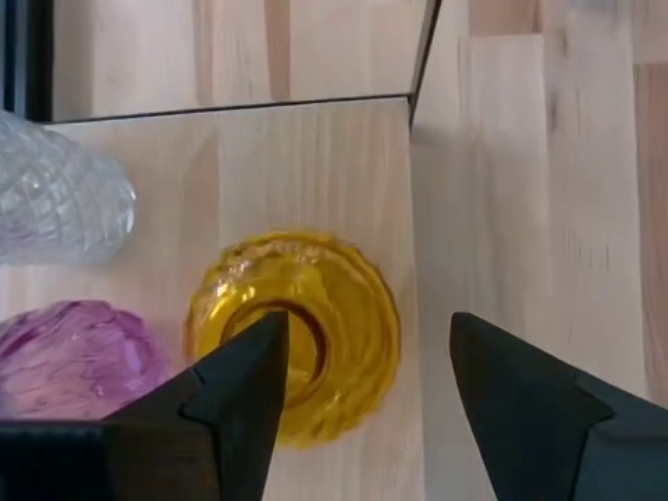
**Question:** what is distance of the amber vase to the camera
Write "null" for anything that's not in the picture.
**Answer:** The range from the camera to the amber vase is 11.6 cm.

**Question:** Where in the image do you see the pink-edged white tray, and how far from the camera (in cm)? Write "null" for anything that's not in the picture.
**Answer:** null

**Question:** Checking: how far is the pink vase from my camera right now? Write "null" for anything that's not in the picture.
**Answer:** The camera's distance to the pink vase comes out to 14.3 cm.

